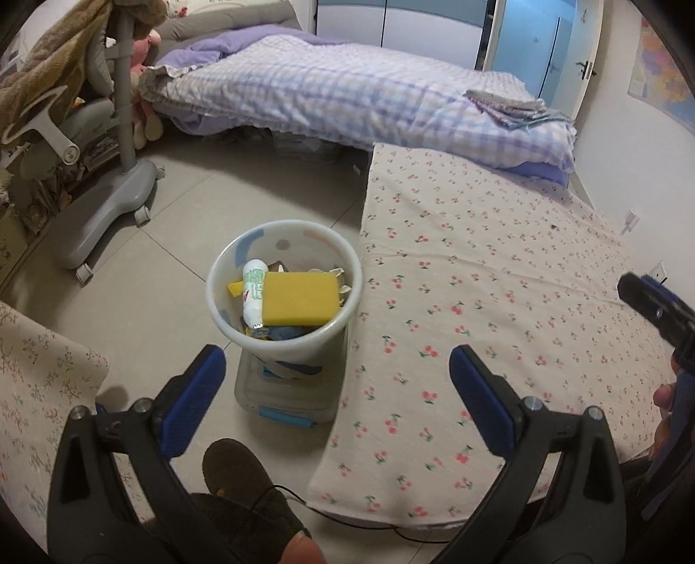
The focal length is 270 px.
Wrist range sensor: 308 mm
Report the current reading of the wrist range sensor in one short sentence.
The wrist range sensor reads 308 mm.
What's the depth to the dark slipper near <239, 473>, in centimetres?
33.4
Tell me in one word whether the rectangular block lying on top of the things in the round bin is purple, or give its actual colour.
Yellow
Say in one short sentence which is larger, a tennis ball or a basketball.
A basketball is larger than a tennis ball.
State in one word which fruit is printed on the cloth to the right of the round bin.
Cherries
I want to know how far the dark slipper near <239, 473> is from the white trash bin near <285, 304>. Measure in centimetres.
32.6
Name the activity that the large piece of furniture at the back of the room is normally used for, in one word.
Sleeping
